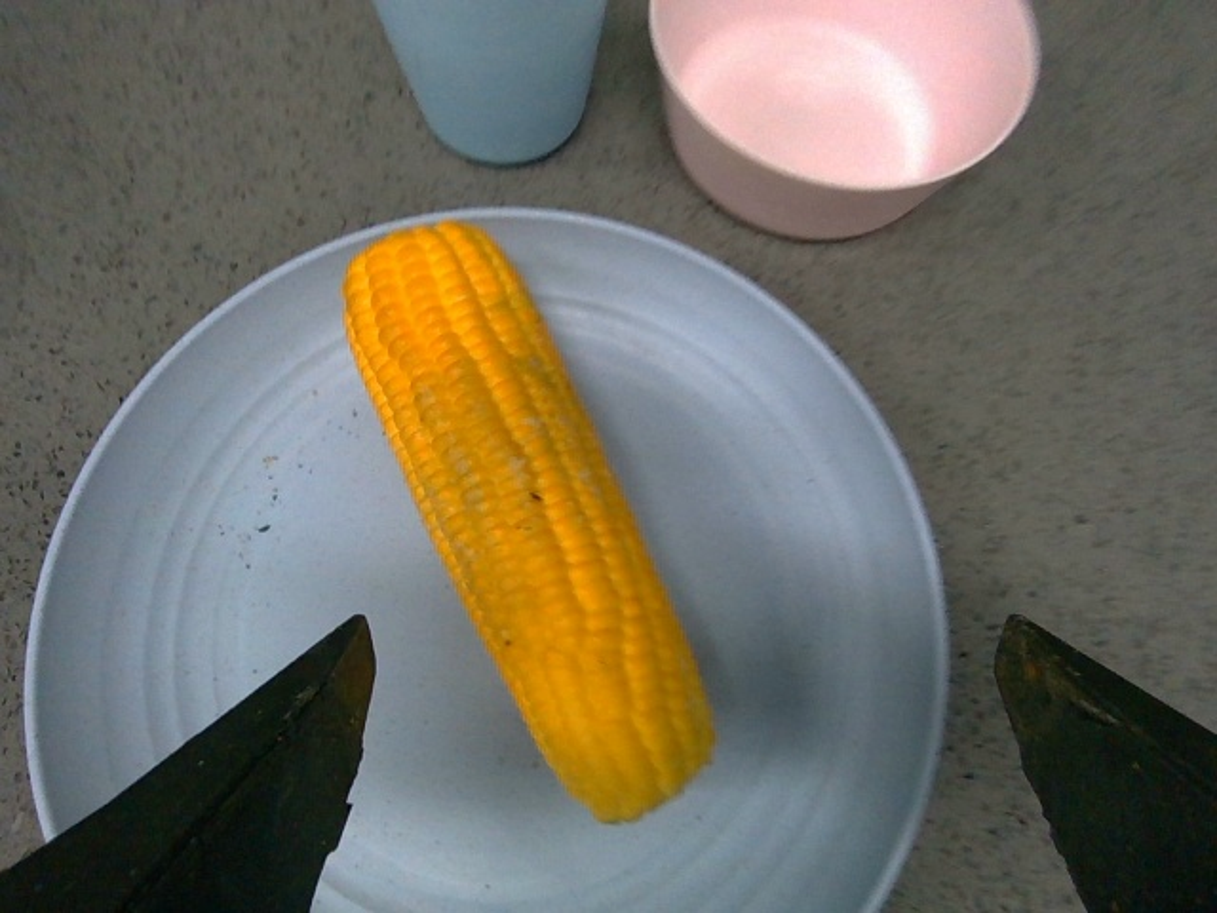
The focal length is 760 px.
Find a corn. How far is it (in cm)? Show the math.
Pixel: (487, 427)
Opposite edges: (402, 232), (655, 805)
Apparent size = sqrt((655 - 402)^2 + (805 - 232)^2) = 626 px
Physical size ≈ 14.9 cm
Depth = focal length * physical size / apparent size = 760 * 14.9 / 626 = 18.1 cm
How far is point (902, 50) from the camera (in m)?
0.268
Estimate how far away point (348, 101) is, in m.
0.264
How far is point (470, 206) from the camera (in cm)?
25.4
